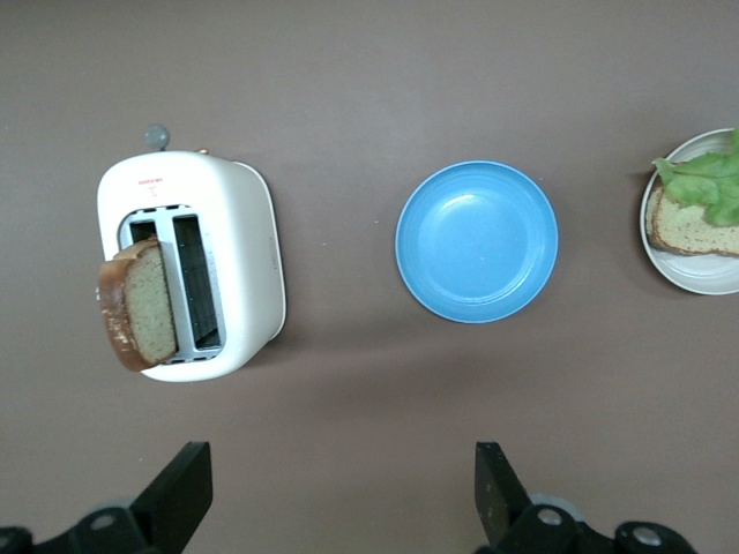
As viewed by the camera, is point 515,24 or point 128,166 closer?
point 128,166

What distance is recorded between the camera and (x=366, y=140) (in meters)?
0.556

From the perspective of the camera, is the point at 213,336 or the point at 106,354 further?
the point at 106,354

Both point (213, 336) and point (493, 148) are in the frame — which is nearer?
point (213, 336)

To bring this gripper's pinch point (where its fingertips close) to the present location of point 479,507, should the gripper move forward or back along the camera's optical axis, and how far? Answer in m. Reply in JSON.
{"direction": "back", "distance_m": 0.020}

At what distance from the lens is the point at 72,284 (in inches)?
23.38

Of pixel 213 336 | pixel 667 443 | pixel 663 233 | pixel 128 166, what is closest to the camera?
pixel 128 166

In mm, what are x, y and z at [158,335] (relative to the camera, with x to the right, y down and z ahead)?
(-195, 49, 405)

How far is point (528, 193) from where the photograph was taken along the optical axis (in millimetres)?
546

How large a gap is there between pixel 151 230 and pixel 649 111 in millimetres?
590

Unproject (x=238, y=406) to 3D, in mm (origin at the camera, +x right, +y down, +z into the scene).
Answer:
(-185, 172, 613)

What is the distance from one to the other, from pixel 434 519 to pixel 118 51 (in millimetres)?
745

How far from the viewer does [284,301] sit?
57.2 cm

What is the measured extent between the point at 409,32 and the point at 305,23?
12.6 centimetres

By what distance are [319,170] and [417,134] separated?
0.130m

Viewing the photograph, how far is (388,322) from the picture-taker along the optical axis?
590mm

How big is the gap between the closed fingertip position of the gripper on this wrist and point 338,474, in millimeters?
506

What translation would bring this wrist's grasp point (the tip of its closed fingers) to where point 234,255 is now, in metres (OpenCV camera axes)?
(-0.120, -0.087, 0.257)

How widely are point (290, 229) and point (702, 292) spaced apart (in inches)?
20.65

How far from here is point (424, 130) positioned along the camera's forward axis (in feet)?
1.813

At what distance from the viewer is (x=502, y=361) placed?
0.593 m

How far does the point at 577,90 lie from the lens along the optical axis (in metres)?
0.541

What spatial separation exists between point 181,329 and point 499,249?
14.95 inches

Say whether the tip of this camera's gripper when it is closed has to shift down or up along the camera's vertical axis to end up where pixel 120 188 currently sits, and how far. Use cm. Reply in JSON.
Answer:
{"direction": "up", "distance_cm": 14.8}

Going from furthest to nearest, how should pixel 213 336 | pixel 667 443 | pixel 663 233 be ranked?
pixel 667 443 > pixel 663 233 > pixel 213 336

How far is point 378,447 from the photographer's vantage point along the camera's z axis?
61.6 centimetres

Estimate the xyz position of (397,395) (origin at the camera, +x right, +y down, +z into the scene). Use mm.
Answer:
(33, 153, 604)
